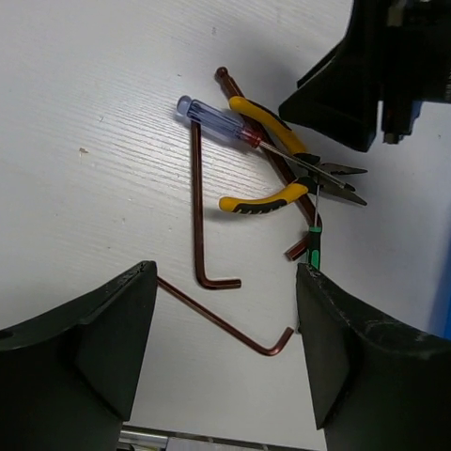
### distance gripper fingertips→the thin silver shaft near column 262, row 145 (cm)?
The gap is 19.2 centimeters.

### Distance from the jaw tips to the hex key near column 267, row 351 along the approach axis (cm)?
Roughly 4.5 centimeters.

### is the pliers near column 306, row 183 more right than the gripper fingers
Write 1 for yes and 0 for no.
1

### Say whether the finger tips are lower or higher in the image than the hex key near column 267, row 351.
In the image, the finger tips appear higher than the hex key near column 267, row 351.

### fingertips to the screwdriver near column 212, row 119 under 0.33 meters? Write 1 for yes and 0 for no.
1

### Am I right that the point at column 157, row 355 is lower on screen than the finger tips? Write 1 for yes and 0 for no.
1.

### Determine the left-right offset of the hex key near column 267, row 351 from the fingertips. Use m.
Looks like 0.032 meters to the right.

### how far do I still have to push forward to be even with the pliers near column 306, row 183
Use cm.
15.5 centimeters ahead.

